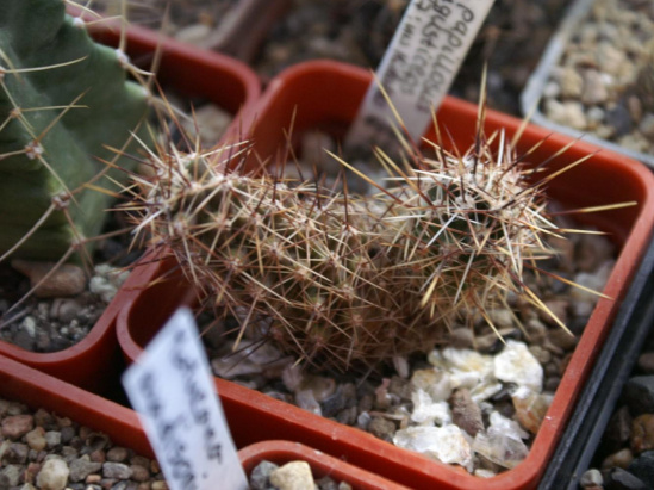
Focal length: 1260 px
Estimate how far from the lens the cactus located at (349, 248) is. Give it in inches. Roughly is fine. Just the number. 7
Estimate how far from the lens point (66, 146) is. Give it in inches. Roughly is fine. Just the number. 7
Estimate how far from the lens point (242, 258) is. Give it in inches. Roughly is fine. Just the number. 7
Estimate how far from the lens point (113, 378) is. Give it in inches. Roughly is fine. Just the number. 8
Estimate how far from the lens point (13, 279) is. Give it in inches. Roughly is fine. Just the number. 8
